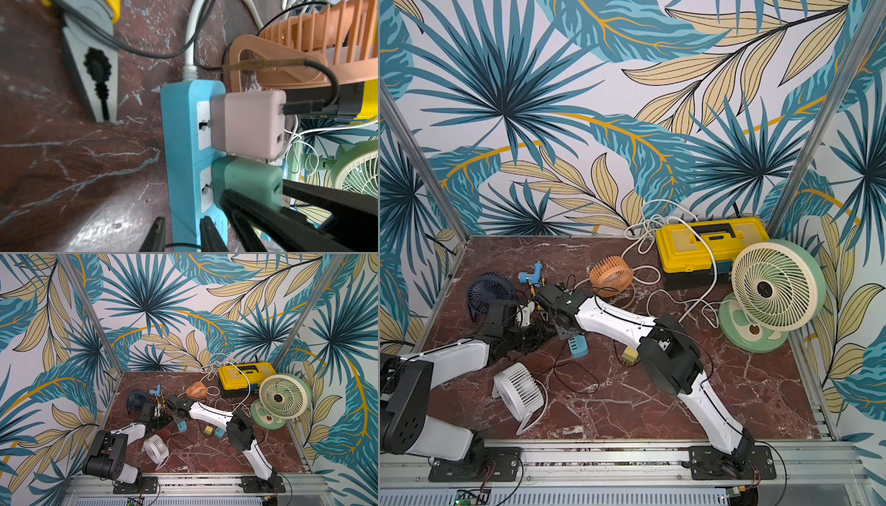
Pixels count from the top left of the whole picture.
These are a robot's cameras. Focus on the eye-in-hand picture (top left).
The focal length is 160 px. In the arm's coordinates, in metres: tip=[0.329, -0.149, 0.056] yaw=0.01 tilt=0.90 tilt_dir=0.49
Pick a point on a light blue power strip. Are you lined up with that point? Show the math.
Light blue power strip: at (181, 145)
Spot straight below the gripper: (144, 200)
Offset right in the picture ≈ 0.020 m
Offset up in the picture ≈ 0.040 m
Picture right, in the arm's axes = (cos(yaw), sin(yaw)) = (cos(0.01), sin(0.01)) = (1.000, 0.010)
Picture up, in the arm's axes = (-sin(yaw), cos(yaw)) = (-0.010, 1.000)
Move = offset right * picture right + offset up * picture up = 0.020 * (1.000, 0.010) + 0.040 * (-0.010, 1.000) = (0.020, 0.040) m
New position = tip + move = (0.329, -0.149) + (0.020, 0.040) = (0.349, -0.109) m
Distance to move = sqrt(0.020^2 + 0.040^2) = 0.045 m
Lined up (within 0.02 m)? 0.045 >= 0.02, so no
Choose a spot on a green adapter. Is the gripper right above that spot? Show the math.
Green adapter: at (249, 179)
Spot straight below the gripper: (144, 200)
Offset right in the picture ≈ 0.041 m
Offset up in the picture ≈ 0.021 m
Picture right, in the arm's axes = (cos(yaw), sin(yaw)) = (cos(0.01), sin(0.01)) = (1.000, 0.010)
Picture up, in the arm's axes = (-sin(yaw), cos(yaw)) = (-0.010, 1.000)
Move = offset right * picture right + offset up * picture up = 0.041 * (1.000, 0.010) + 0.021 * (-0.010, 1.000) = (0.041, 0.021) m
New position = tip + move = (0.329, -0.149) + (0.041, 0.021) = (0.370, -0.128) m
Distance to move = sqrt(0.041^2 + 0.021^2) = 0.046 m
Lined up (within 0.02 m)? 0.046 >= 0.02, so no
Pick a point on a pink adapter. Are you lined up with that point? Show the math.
Pink adapter: at (247, 123)
Spot straight below the gripper: (144, 200)
Offset right in the picture ≈ 0.040 m
Offset up in the picture ≈ 0.056 m
Picture right, in the arm's axes = (cos(yaw), sin(yaw)) = (cos(0.01), sin(0.01)) = (1.000, 0.010)
Picture up, in the arm's axes = (-sin(yaw), cos(yaw)) = (-0.010, 1.000)
Move = offset right * picture right + offset up * picture up = 0.040 * (1.000, 0.010) + 0.056 * (-0.010, 1.000) = (0.039, 0.056) m
New position = tip + move = (0.329, -0.149) + (0.039, 0.056) = (0.368, -0.093) m
Distance to move = sqrt(0.039^2 + 0.056^2) = 0.068 m
Lined up (within 0.02 m)? 0.068 >= 0.02, so no
